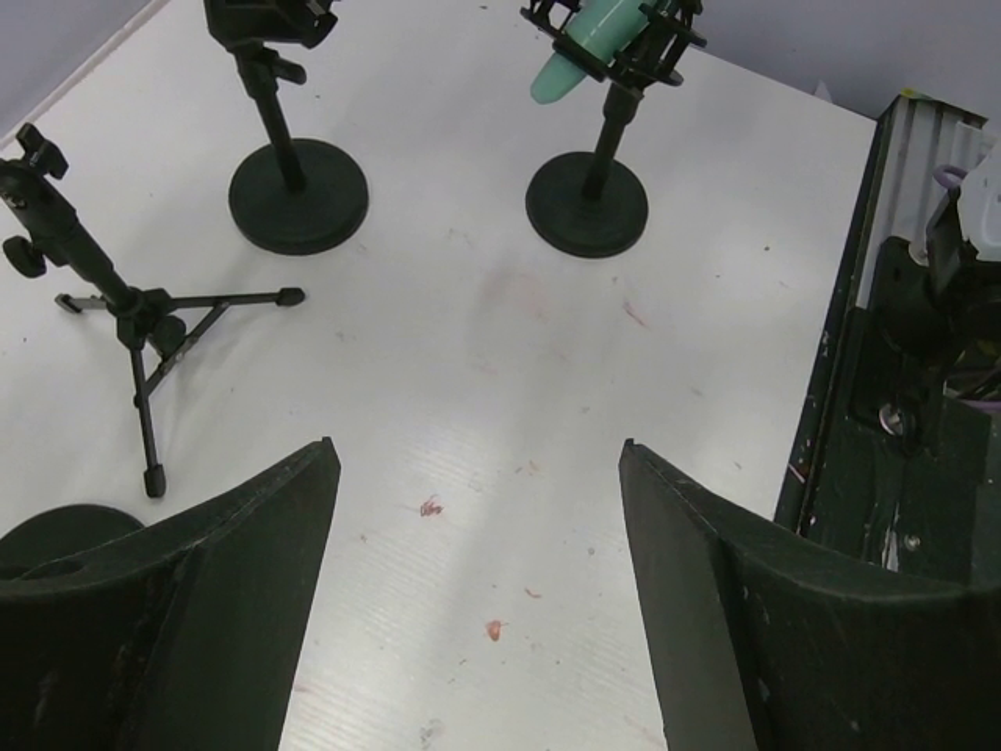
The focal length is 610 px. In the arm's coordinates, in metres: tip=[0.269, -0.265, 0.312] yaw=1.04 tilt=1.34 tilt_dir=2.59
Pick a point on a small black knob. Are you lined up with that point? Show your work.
Small black knob: at (22, 254)
Going straight down, the gripper lands at: (461, 604)
Offset right in the image ≈ -0.231 m
Offset up in the image ≈ 0.147 m
Image right, in the arm's axes = (cos(yaw), sin(yaw)) = (cos(1.04), sin(1.04)) = (0.506, 0.862)
Image up, in the arm's axes = (-sin(yaw), cos(yaw)) = (-0.862, 0.506)
Move = offset right × image right + offset up × image up = -0.231 × (0.506, 0.862) + 0.147 × (-0.862, 0.506) = (-0.244, -0.125) m
Goal = tip + move = (0.269, -0.265) + (-0.244, -0.125) = (0.025, -0.390) m
Distance to move = √((-0.244)² + (-0.125)²) = 0.274 m
Lined up (within 0.02 m)? 0.274 ≥ 0.02, so no
